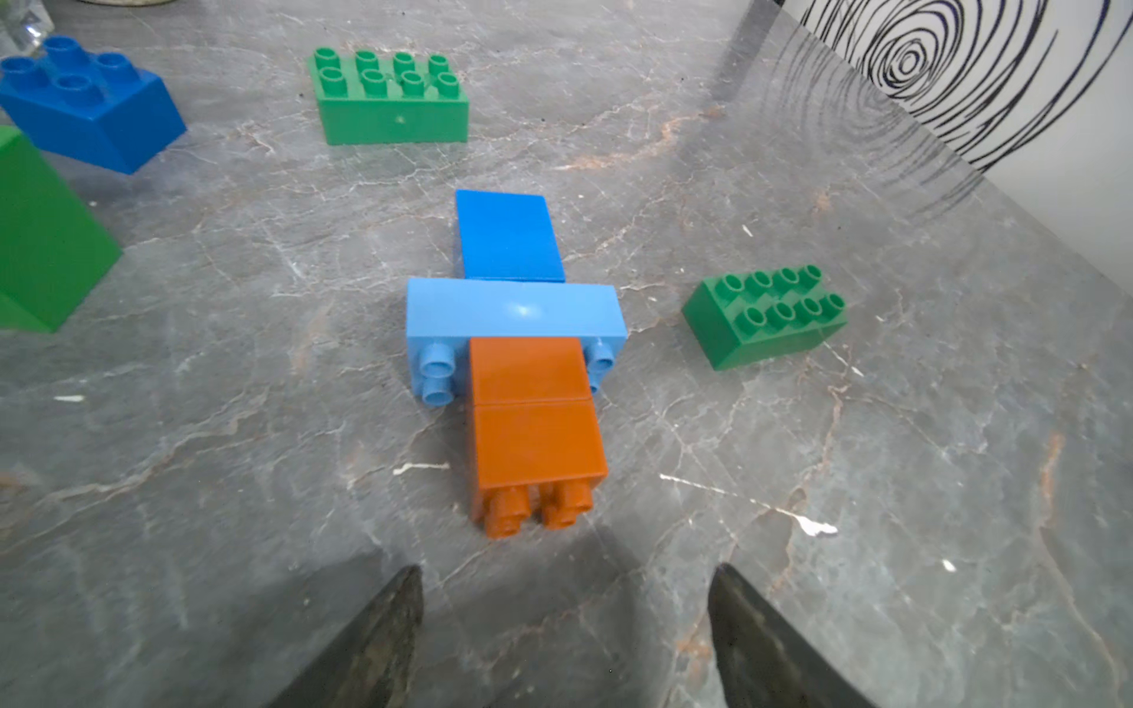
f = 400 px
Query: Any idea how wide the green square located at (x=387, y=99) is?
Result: approx. 41 mm
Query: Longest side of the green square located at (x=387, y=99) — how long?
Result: approx. 63 mm
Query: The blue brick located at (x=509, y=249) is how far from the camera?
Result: approx. 127 mm
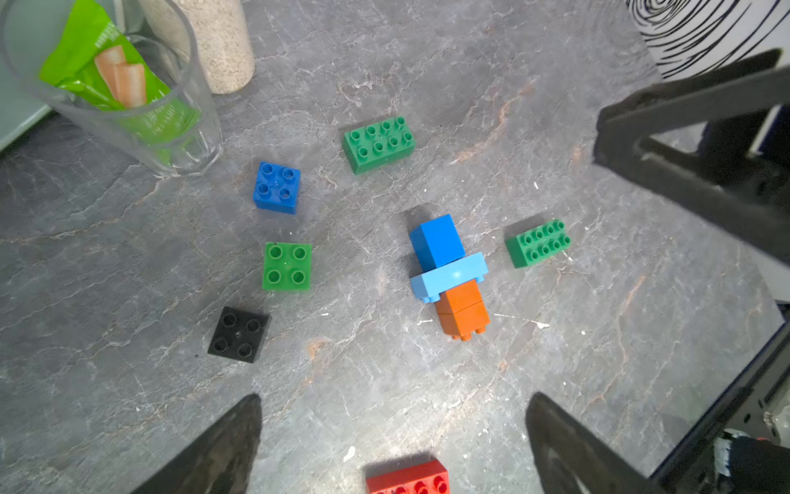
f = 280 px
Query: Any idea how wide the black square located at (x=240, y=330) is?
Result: approx. 32 mm
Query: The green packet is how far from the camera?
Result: approx. 157 mm
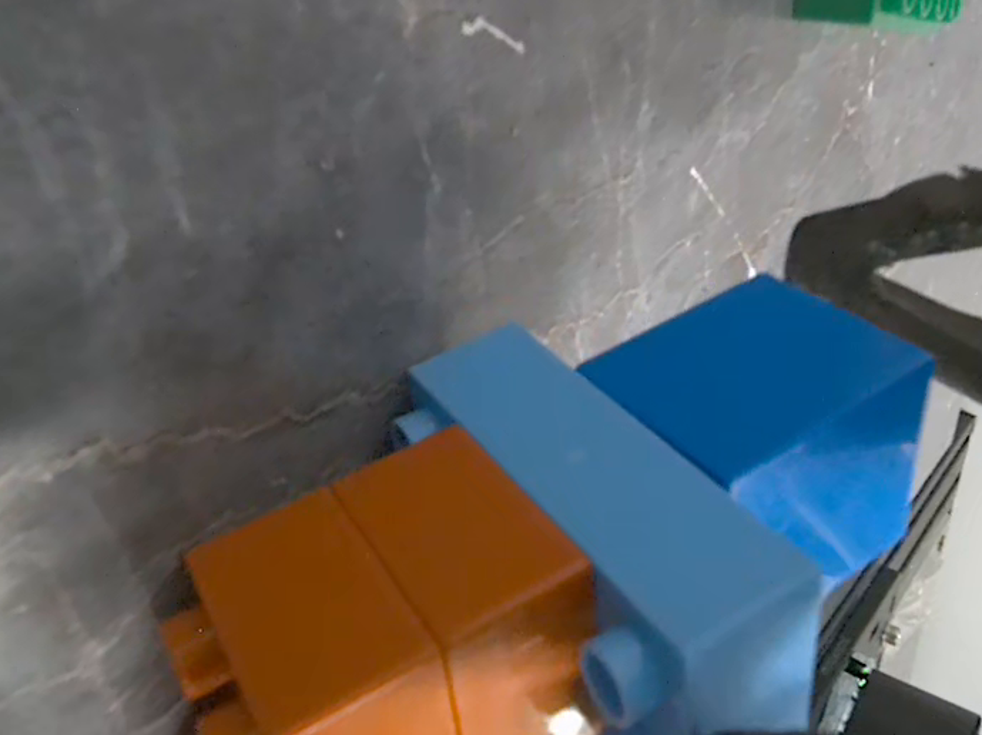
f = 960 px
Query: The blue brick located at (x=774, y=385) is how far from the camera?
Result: approx. 129 mm
